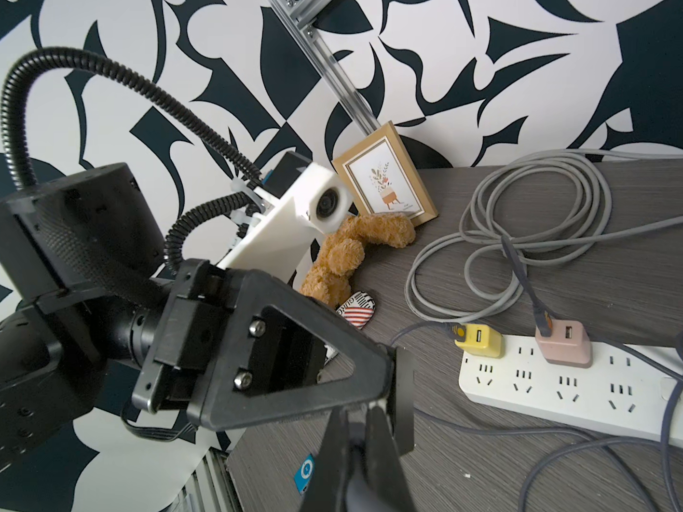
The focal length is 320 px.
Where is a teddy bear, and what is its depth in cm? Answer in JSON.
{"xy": [385, 227], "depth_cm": 62.2}
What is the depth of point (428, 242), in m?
0.611
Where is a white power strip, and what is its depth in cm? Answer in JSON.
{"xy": [610, 398], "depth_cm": 29.7}
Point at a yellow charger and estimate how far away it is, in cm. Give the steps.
Pixel: (478, 340)
Edges: (454, 338), (502, 342)
Span in pixels = √((502 - 454)² + (342 - 338)²) = 48 px
Physical span ≈ 5.3 cm
Depth = focal length · physical span / span in pixels = 320 · 5.3 / 48 = 35.3 cm
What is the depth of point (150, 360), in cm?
13.9
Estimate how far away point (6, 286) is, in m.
0.462
